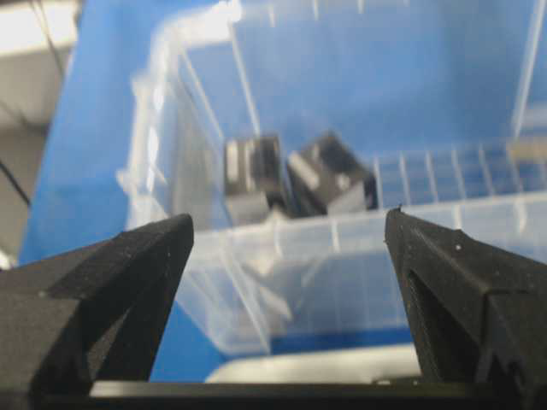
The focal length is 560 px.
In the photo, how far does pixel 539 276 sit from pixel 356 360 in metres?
0.280

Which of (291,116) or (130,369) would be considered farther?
(291,116)

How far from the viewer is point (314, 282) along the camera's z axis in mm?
334

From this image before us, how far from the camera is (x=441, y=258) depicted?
4.33 inches

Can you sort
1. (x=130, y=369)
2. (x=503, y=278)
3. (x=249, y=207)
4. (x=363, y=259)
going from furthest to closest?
(x=249, y=207) > (x=363, y=259) > (x=130, y=369) > (x=503, y=278)

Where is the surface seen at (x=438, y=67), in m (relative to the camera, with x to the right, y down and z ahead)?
(0.130, -0.112, 0.429)

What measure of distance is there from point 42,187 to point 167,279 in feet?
1.498

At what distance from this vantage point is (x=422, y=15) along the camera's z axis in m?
0.382

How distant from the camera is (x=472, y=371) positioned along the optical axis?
115mm

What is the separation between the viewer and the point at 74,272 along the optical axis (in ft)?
0.335

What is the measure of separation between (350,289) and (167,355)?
166 millimetres

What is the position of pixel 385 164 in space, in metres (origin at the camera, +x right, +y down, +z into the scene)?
(0.101, -0.042, 0.483)

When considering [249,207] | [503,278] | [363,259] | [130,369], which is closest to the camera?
[503,278]

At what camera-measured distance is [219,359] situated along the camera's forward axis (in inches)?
16.53

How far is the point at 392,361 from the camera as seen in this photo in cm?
36.1

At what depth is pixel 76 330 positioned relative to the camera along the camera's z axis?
8.7cm

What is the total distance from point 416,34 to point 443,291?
331 millimetres

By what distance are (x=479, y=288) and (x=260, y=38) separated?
0.332 metres

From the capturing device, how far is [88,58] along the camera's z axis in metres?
0.632

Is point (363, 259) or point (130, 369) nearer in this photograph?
point (130, 369)

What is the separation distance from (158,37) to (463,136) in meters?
0.266

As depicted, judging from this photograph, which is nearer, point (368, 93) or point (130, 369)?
point (130, 369)

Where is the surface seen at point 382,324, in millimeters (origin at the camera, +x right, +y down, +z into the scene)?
(82, 81, 406)
